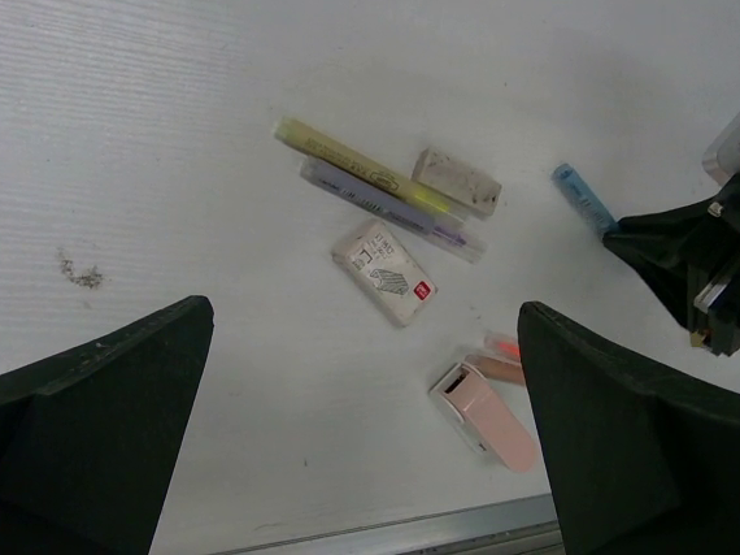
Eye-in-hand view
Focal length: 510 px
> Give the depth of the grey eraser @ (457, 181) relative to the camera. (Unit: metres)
Roughly 0.291 metres.
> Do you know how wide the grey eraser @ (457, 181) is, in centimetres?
Roughly 2.1 centimetres.
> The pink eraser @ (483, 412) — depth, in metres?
Roughly 0.281 metres.
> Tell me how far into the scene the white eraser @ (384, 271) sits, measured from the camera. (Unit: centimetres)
Roughly 27.0 centimetres.
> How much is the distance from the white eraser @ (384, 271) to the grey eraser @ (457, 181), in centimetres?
Roughly 6.9 centimetres.
